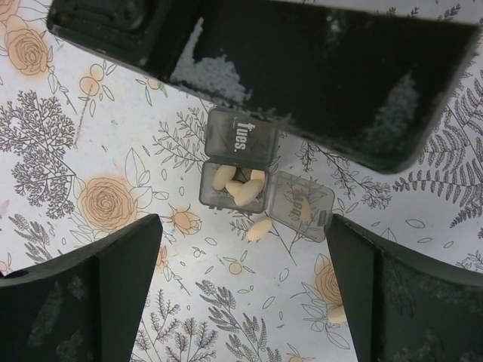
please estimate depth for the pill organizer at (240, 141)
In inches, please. 6.3
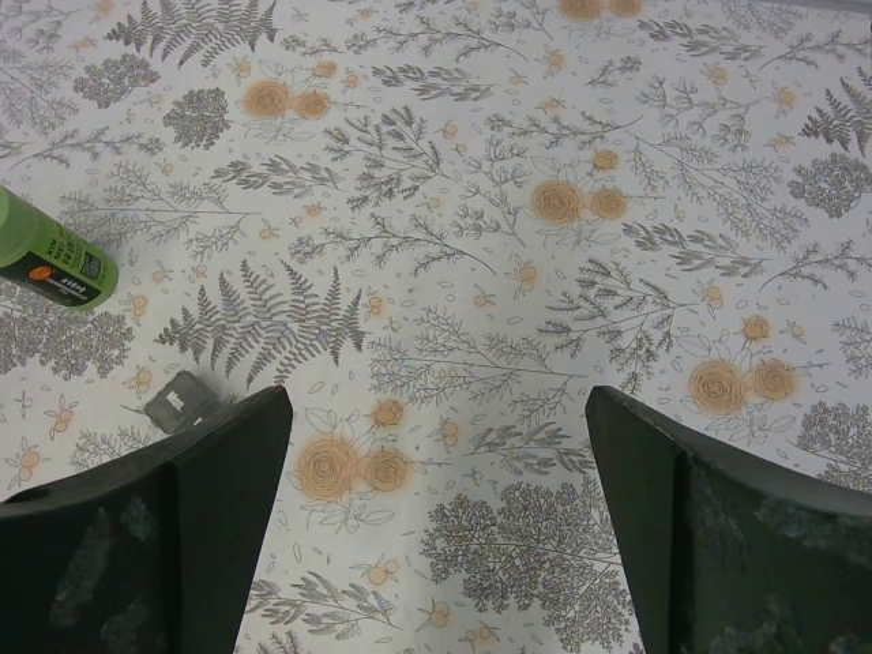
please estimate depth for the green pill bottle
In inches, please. 13.5
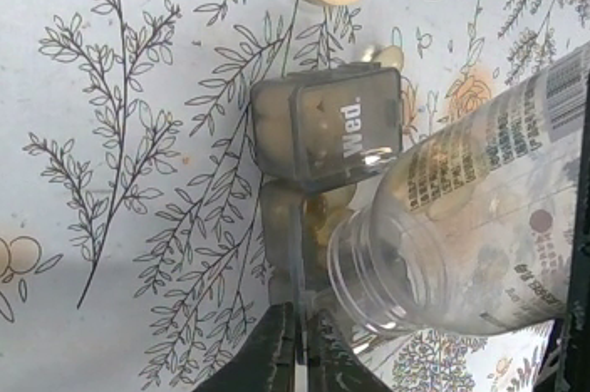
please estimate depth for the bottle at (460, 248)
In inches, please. 5.3
